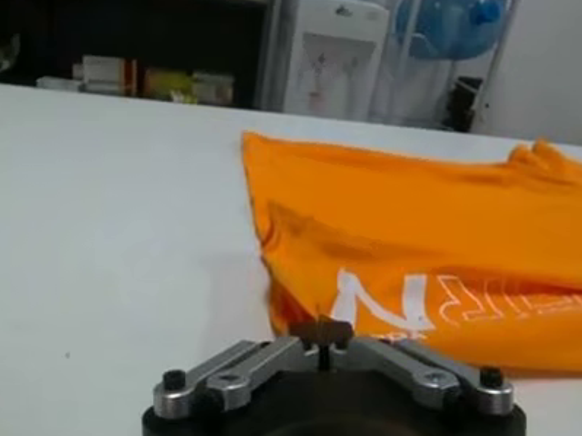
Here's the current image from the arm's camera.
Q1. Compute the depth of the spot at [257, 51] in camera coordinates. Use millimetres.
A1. about 1801 mm

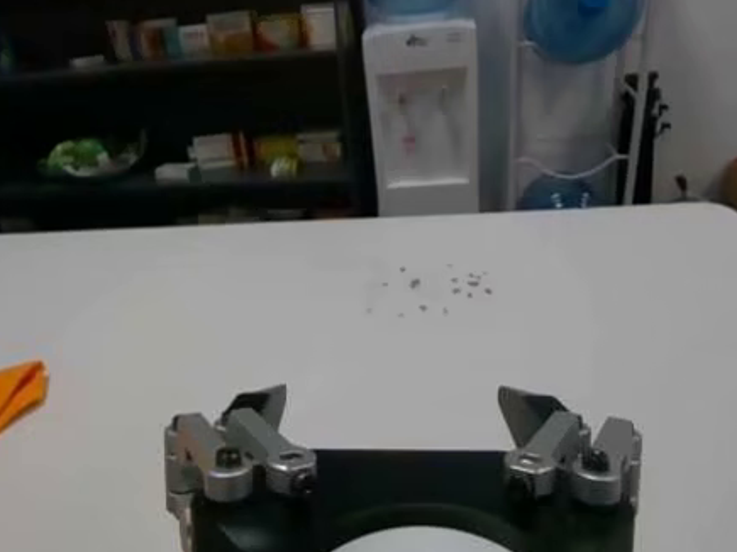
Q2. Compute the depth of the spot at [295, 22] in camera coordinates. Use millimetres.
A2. about 1717 mm

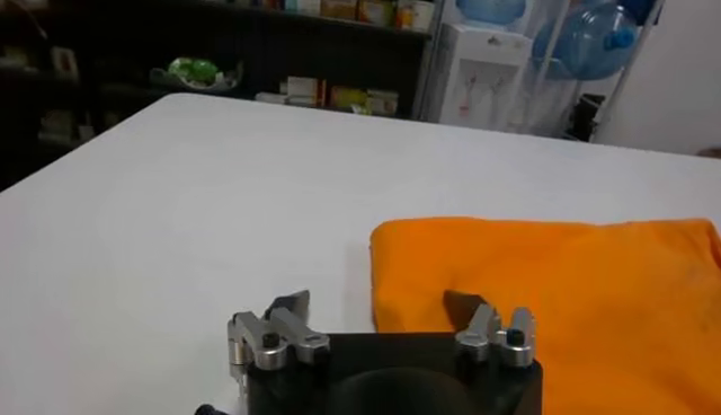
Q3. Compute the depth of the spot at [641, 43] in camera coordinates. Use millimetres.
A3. about 1393 mm

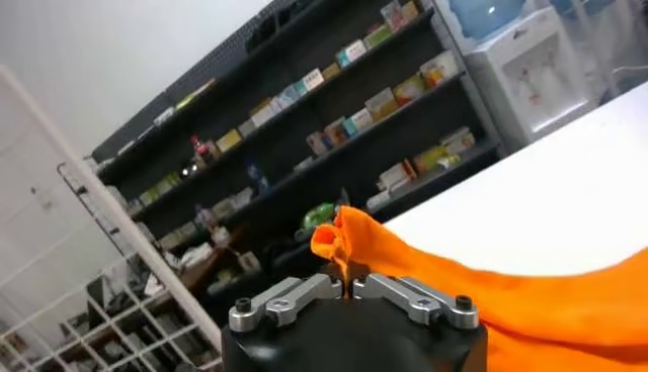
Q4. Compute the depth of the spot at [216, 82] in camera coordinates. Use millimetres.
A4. about 1681 mm

